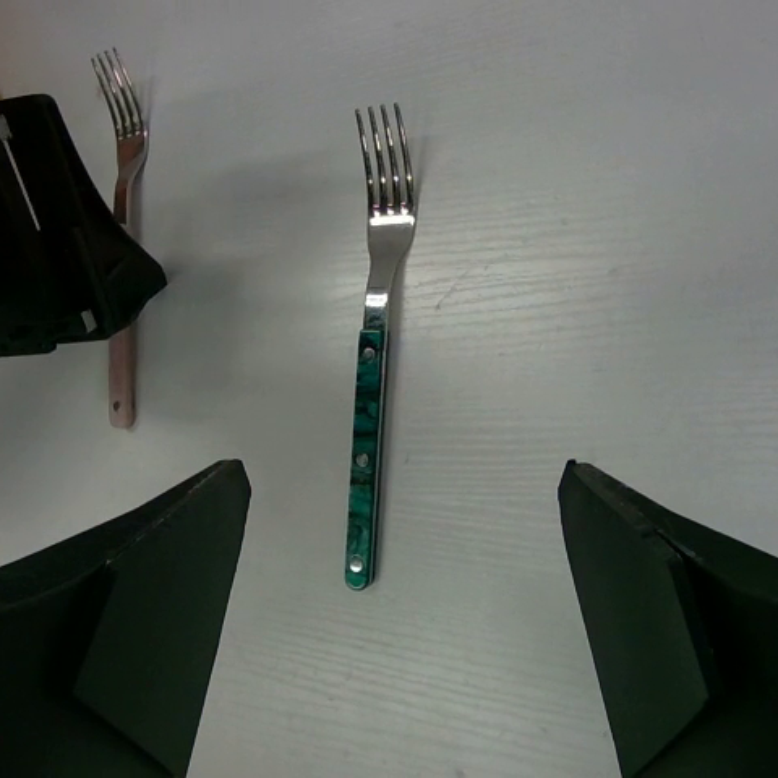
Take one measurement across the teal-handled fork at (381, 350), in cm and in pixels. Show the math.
True span ≈ 20.2 cm
Edges: (377, 545), (387, 110)
Apparent span = √((387 - 377)² + (545 - 110)²) = 435 px
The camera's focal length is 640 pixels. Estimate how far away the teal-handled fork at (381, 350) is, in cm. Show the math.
Distance = focal length · true span / apparent span = 640 · 20.2 / 435 = 29.7 cm
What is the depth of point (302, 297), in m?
0.313
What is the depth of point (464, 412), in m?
0.271
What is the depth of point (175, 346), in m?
0.346
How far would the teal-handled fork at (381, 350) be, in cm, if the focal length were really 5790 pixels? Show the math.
Distance = focal length · true span / apparent span = 5790 · 20.2 / 435 = 268.9 cm
